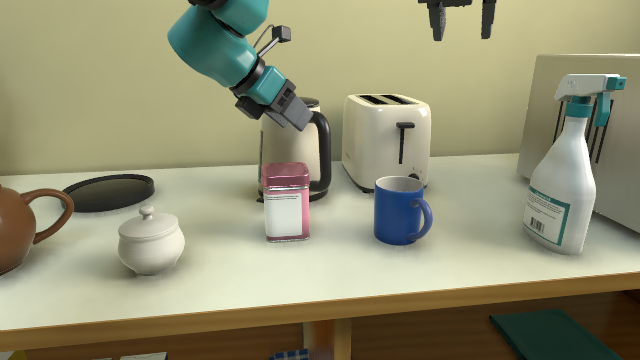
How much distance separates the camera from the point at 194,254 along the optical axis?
586mm

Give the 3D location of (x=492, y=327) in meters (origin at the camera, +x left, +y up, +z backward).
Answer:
(-0.537, -0.460, -1.166)

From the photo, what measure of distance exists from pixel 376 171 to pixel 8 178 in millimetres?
913

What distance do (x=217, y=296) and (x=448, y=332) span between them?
0.902 meters

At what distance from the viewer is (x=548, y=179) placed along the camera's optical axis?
1.902 ft

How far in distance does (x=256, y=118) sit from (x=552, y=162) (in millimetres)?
466

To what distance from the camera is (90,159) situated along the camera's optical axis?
0.996 m

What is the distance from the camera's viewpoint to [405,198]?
1.888 feet

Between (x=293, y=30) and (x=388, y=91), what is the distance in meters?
0.306

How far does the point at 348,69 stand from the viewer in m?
1.012

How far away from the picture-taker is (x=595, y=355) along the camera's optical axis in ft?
3.388

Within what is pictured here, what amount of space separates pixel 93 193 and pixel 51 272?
28.9 cm

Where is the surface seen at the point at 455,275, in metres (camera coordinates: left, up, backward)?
(-0.191, -0.135, -0.529)

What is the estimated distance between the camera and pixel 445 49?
3.383 ft

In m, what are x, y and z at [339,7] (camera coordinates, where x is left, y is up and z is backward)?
(-0.050, 0.442, -0.959)

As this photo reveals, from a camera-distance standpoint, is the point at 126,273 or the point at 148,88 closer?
the point at 126,273

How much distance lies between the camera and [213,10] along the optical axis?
46.2cm

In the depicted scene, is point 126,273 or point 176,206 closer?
point 126,273

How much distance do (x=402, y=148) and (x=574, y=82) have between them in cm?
32.0

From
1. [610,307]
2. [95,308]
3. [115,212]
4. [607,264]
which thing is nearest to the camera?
[95,308]

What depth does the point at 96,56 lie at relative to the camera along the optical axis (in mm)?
918

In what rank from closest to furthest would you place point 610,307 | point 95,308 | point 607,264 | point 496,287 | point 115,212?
point 95,308 → point 496,287 → point 607,264 → point 115,212 → point 610,307

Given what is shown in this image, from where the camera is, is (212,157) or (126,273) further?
(212,157)
